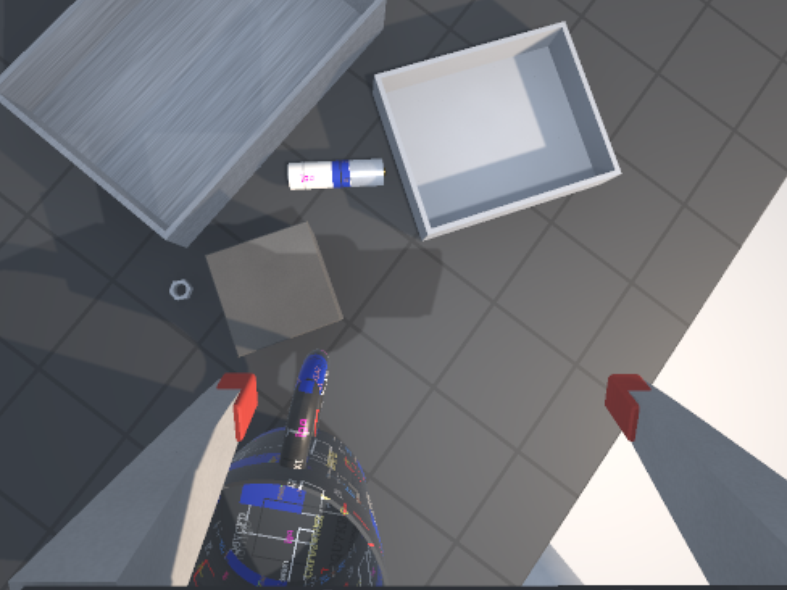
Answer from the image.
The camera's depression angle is 86°.
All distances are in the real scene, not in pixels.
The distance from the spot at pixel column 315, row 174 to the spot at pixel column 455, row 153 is 7.9 cm.
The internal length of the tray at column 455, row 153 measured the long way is 10.2 cm.
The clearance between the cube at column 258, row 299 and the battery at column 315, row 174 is 2.4 cm.
